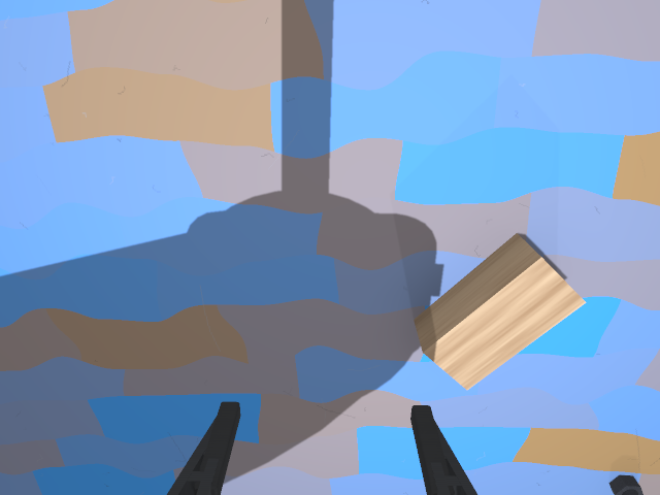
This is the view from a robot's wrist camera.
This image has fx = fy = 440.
Relative to my fingers, the nut at (x=625, y=486) is on my right.
In the gripper frame, the vertical correction needed to align with the nut at (x=625, y=486) is 197 millimeters down.
The straight-line distance between the gripper tips and the block at (x=494, y=312) is 144 millimeters.
